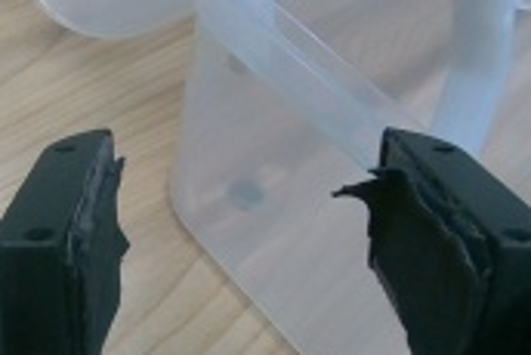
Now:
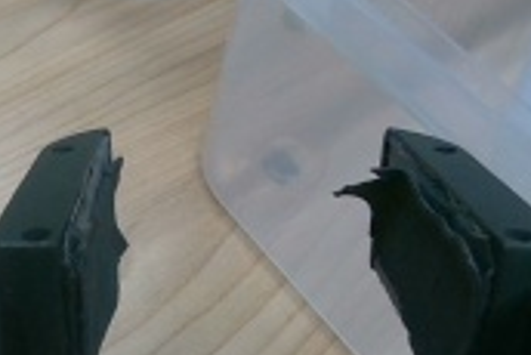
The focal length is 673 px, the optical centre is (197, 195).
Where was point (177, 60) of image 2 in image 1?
[147, 94]
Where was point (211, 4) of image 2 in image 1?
[180, 40]
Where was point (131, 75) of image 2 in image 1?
[103, 110]
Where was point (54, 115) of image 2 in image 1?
[30, 150]
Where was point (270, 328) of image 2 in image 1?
[235, 347]
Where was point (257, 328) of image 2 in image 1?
[223, 348]
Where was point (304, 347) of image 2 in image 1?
out of view
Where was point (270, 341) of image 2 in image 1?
out of view
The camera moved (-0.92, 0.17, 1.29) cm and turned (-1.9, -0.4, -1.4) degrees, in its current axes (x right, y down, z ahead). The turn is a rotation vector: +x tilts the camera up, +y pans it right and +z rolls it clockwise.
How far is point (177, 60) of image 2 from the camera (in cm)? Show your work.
In image 1: (147, 94)
Lens distortion: small
Without the rotation = (147, 94) rotated by (1.9, 0.4, 1.4) degrees = (154, 70)
Parallax in x = 154 − 177 = -23 px
Pixels from centre = 154 − 197 = -43 px
Depth = (focal length × move right − pixels from centre × move ahead) ÷ parallax = (673 × (-0.92) − (-43) × 1.29) ÷ (-23) = (-619.16 − (-55.47)) ÷ (-23) = -563.69 ÷ (-23) = 24.5 cm
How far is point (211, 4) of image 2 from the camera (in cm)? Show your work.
In image 1: (180, 40)
Lens distortion: small
Without the rotation = (180, 40) rotated by (1.9, 0.4, 1.4) degrees = (189, 16)
Parallax in x = 189 − 211 = -22 px
Pixels from centre = 189 − 197 = -8 px
Depth = (focal length × move right − pixels from centre × move ahead) ÷ parallax = (673 × (-0.92) − (-8) × 1.29) ÷ (-22) = (-619.16 − (-10.32)) ÷ (-22) = -608.84 ÷ (-22) = 27.7 cm
